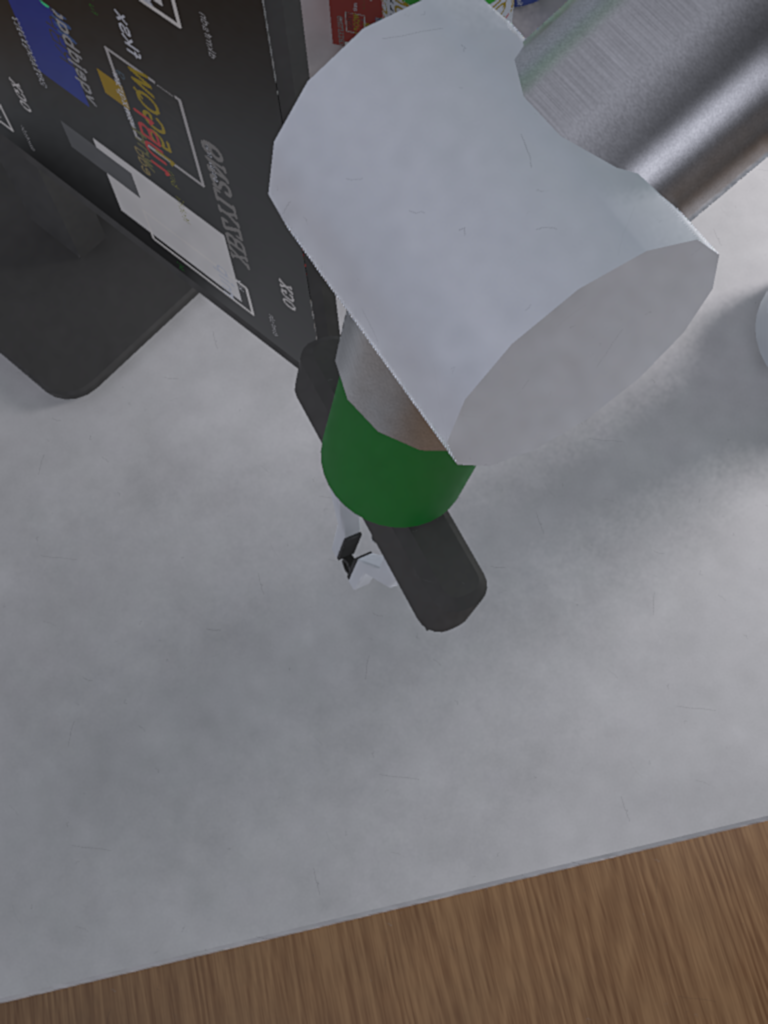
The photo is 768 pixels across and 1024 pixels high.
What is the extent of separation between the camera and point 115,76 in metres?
0.47

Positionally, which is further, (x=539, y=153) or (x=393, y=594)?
(x=393, y=594)

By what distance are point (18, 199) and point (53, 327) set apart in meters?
0.12

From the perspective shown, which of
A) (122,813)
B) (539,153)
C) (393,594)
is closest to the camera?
(539,153)

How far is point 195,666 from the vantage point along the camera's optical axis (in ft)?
2.21

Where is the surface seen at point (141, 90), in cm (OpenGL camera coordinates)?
(-10.5, 18.3, -46.2)

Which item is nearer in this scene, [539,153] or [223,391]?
[539,153]

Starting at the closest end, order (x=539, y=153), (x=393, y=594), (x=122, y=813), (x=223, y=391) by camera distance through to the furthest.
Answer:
(x=539, y=153)
(x=122, y=813)
(x=393, y=594)
(x=223, y=391)

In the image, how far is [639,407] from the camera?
0.73 metres

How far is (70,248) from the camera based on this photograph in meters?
0.78

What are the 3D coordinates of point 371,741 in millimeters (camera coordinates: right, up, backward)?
(-8, -141, -655)

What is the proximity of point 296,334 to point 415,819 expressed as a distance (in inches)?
11.64

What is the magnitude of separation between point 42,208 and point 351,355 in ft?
1.60

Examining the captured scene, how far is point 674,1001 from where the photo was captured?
4.360 feet

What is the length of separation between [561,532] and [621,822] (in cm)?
18.6

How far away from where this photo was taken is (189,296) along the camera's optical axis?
2.523 ft

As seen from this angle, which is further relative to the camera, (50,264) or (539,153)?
(50,264)

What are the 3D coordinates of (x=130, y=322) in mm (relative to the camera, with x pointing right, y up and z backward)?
(-181, 135, -759)

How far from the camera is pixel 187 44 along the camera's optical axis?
40.3cm

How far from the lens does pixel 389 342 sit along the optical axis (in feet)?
0.98

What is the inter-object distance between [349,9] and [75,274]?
0.30m

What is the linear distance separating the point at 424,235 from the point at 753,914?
4.333 feet

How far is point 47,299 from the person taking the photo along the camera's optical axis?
76.8cm
